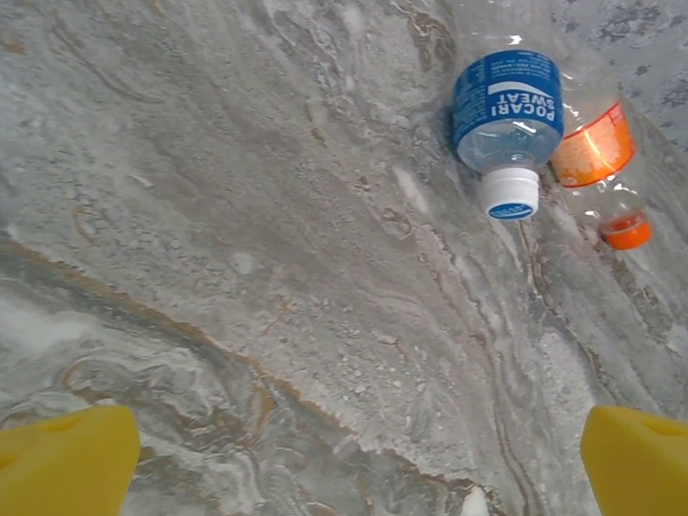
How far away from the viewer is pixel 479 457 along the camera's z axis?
24.5cm

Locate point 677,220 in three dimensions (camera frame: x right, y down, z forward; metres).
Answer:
(0.343, -0.038, 0.450)

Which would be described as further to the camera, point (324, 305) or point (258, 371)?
point (324, 305)

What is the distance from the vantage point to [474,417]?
250mm

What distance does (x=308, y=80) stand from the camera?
24.4cm

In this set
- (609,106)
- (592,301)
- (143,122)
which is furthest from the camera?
(592,301)

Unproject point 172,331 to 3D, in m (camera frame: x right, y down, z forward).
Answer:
(-0.068, 0.029, 0.179)

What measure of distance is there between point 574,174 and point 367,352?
21.2cm

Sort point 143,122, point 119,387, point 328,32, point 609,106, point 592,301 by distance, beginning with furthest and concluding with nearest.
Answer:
point 592,301 > point 609,106 > point 328,32 > point 143,122 > point 119,387

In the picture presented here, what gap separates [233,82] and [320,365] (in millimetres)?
143

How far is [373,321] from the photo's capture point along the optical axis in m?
0.23

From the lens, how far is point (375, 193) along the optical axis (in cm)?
25.0

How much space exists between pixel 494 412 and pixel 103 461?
0.23m

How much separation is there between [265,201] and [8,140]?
0.10 m

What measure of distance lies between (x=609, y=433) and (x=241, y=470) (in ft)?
0.47

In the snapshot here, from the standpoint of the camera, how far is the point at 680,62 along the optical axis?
1.429 feet

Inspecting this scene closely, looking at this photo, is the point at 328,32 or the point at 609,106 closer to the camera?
the point at 328,32

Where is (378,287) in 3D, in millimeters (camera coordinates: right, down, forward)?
(18, 15, 236)

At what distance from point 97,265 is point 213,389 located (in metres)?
0.07

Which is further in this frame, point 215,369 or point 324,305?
point 324,305

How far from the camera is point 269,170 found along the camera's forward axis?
0.22 meters

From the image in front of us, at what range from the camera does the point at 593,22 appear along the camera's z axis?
1.386 ft

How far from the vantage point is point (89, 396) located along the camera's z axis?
0.525 ft
